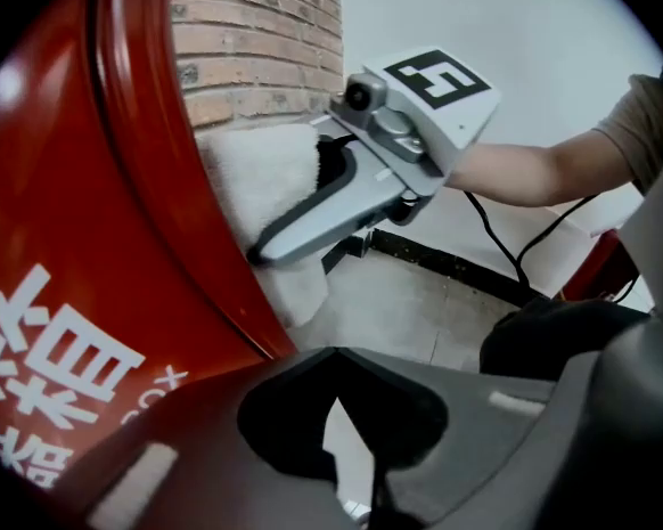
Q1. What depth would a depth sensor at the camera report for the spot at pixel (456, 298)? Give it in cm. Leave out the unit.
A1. 48.3

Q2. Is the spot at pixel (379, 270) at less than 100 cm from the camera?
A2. Yes.

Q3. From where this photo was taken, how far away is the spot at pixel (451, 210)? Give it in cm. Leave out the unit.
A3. 43.1

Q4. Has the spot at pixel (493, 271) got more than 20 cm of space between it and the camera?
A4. Yes.

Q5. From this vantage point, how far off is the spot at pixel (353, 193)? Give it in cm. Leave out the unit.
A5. 10.8

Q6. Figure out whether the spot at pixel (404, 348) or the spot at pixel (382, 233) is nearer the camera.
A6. spot at pixel (404, 348)

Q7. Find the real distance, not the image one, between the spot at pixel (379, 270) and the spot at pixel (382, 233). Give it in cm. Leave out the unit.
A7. 13.9

